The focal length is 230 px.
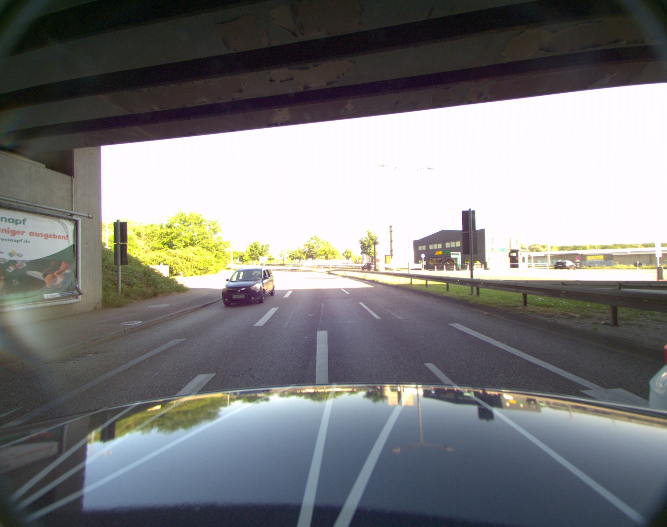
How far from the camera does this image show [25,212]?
21.1 feet

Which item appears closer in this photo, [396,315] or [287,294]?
[396,315]

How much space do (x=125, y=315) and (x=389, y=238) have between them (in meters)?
21.0

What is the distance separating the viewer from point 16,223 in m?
6.15

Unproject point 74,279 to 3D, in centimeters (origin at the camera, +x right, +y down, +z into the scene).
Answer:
(-826, 44, 743)

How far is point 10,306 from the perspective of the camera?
6013mm

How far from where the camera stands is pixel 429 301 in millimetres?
9790

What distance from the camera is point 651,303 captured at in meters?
3.91

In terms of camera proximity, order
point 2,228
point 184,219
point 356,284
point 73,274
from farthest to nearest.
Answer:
1. point 184,219
2. point 356,284
3. point 73,274
4. point 2,228

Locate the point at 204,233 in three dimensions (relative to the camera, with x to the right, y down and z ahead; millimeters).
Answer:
(-28922, -7131, 51926)

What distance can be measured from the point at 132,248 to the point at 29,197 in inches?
1834

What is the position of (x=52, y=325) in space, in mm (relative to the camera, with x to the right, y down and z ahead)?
(-8073, 1705, 6699)

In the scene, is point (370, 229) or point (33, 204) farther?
point (370, 229)

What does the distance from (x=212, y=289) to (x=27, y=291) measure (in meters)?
13.0

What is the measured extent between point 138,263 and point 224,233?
50.1 m

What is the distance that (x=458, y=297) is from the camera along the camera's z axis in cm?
940

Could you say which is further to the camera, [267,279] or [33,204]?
[267,279]

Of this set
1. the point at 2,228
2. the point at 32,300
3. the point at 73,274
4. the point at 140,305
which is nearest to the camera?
the point at 2,228

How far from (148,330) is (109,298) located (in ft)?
12.6

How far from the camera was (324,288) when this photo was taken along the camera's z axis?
55.2 feet

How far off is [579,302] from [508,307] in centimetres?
217

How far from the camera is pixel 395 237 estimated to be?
2422cm

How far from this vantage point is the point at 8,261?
601 centimetres
